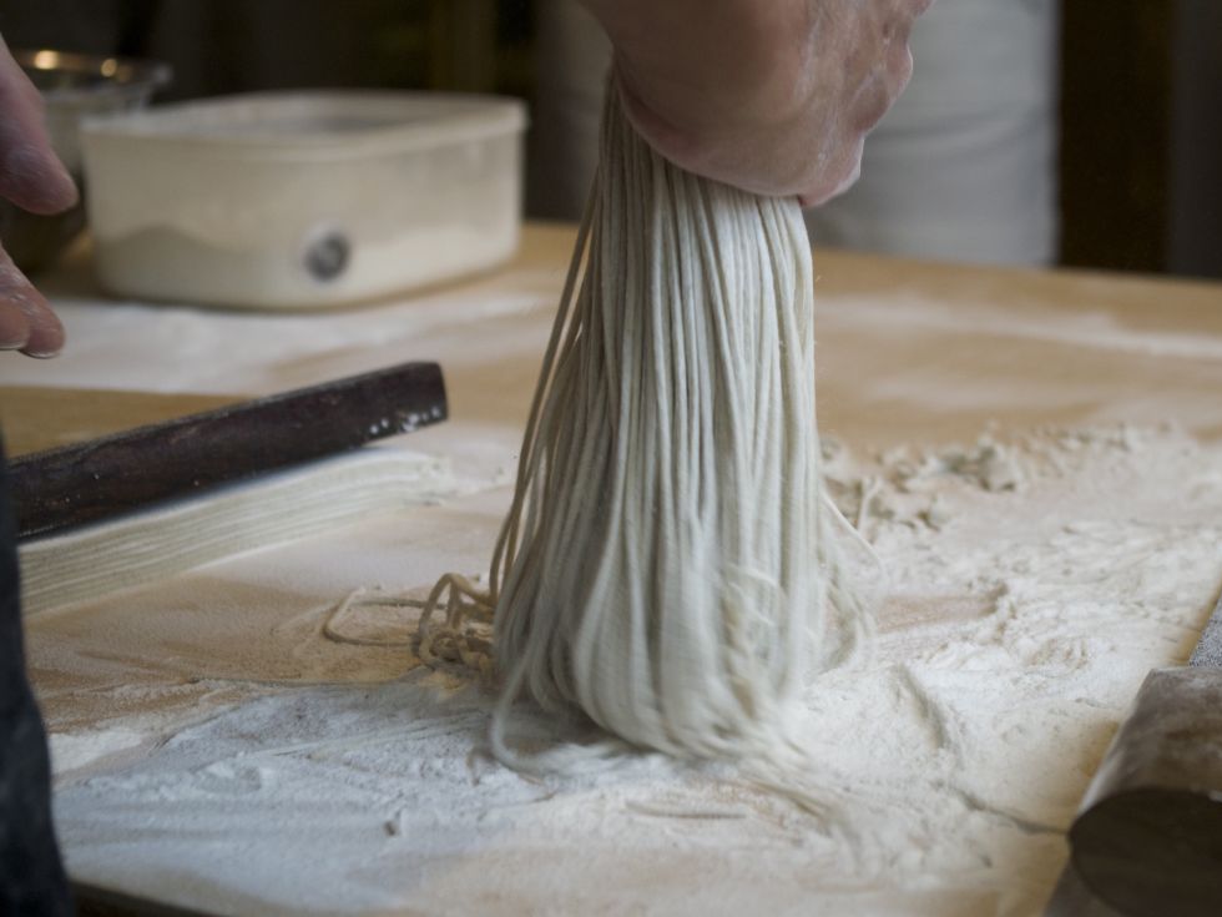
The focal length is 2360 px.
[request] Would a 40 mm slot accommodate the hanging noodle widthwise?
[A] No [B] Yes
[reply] [A]
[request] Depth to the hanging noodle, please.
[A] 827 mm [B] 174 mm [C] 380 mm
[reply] [A]
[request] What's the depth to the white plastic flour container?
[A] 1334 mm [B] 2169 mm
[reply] [A]
